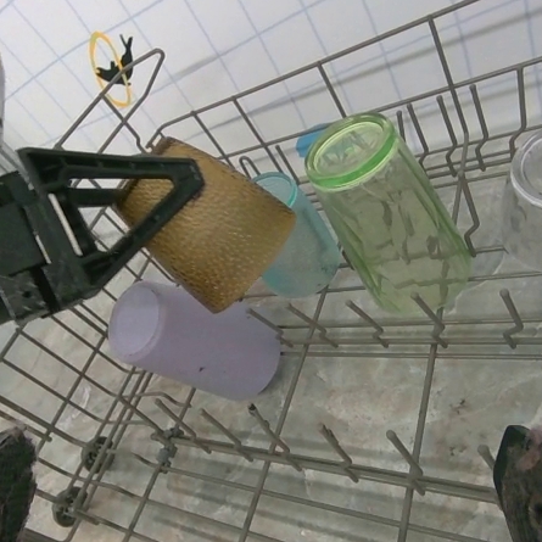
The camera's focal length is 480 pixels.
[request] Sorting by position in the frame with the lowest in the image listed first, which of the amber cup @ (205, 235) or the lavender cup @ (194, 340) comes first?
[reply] The lavender cup
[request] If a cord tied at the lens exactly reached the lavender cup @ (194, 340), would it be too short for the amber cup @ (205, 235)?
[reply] No
